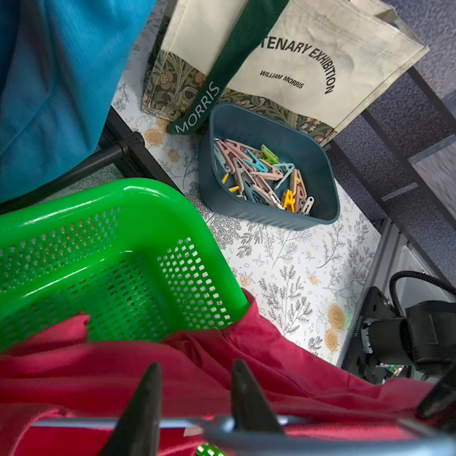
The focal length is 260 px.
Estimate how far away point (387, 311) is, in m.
0.472
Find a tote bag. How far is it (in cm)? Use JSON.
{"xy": [301, 60], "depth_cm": 33.1}
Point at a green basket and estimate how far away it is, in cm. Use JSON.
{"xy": [114, 252], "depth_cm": 29.2}
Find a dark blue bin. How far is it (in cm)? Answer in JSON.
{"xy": [238, 124], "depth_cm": 40.9}
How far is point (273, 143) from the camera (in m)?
0.457
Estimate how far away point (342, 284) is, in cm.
46.0
